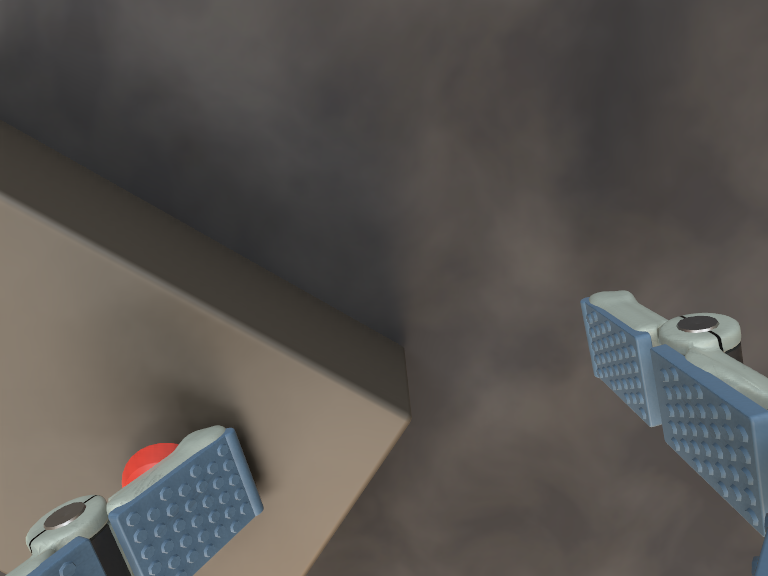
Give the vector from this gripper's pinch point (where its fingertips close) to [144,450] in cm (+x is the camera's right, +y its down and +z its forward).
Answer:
(-5.8, 1.0, -1.7)

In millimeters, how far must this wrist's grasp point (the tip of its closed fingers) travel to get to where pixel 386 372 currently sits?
9

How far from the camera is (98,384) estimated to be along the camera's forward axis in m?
0.15

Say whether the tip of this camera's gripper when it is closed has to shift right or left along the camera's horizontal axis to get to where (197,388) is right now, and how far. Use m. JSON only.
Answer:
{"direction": "left", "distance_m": 0.043}

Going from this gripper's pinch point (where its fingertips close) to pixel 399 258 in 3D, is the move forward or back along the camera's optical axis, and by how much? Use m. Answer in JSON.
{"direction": "forward", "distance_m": 0.021}

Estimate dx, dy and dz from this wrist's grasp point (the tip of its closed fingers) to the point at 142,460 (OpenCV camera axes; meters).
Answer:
(-0.057, 0.012, -0.019)

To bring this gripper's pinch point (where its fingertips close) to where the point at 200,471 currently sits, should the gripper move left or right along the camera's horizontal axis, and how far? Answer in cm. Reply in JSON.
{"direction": "left", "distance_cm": 3.9}

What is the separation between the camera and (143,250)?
14.8 centimetres

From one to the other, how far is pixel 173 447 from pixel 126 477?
0.01m

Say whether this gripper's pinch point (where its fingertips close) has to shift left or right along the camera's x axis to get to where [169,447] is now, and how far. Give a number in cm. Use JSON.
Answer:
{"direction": "left", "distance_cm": 5.1}

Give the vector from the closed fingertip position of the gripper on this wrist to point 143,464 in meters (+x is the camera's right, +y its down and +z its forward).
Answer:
(-0.057, 0.012, -0.020)

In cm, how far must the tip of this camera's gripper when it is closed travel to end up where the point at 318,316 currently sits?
3.0

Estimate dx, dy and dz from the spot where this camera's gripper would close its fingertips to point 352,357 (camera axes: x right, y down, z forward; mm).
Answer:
(-5, -13, -5)

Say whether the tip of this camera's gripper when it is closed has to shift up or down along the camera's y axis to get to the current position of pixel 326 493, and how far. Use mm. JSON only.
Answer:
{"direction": "down", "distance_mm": 23}

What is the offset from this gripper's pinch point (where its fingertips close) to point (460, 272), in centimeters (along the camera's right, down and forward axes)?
(2.9, -3.7, 2.3)

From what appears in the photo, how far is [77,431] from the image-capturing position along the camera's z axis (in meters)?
0.15

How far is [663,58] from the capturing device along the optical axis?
173mm

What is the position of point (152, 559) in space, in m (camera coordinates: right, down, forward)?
(-0.050, 0.058, 0.124)
